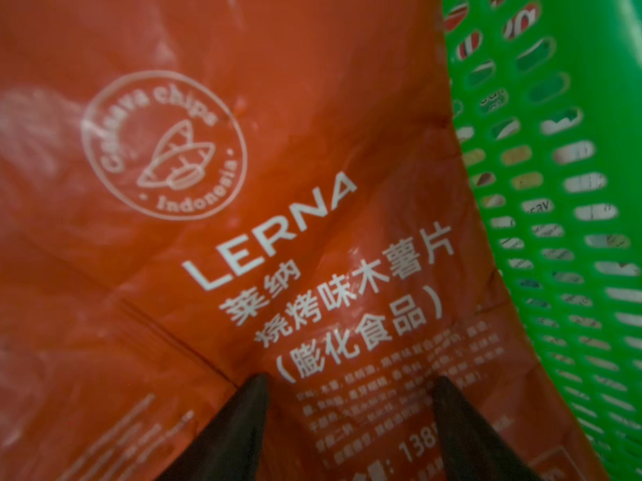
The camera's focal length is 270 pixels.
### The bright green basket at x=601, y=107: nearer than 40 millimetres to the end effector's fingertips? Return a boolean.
false

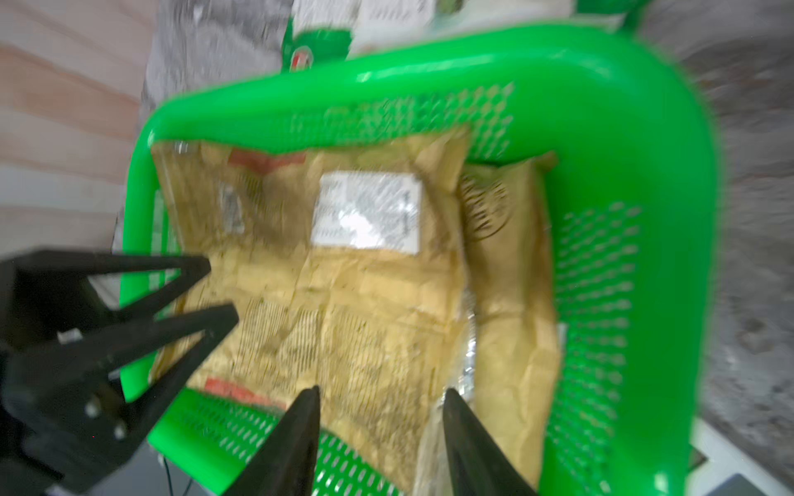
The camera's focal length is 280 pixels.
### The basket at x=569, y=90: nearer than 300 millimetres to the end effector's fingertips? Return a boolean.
true

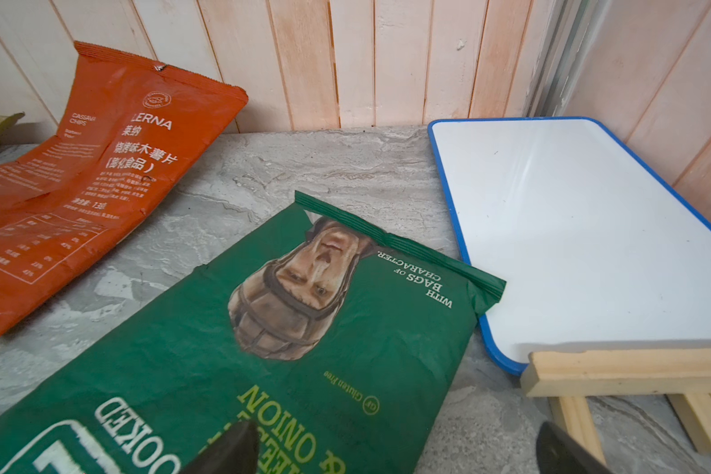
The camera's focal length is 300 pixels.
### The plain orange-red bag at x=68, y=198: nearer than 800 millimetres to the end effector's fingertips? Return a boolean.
true

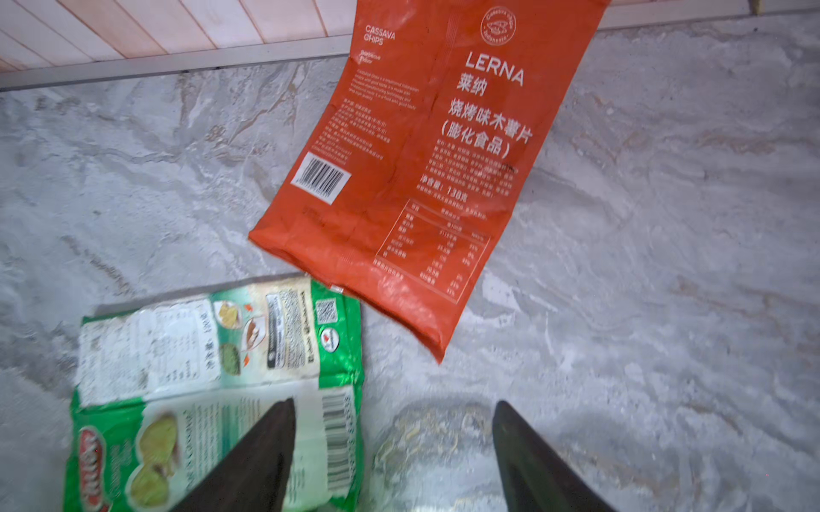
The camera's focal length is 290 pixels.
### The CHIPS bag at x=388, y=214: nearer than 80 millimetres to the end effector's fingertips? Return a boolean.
false

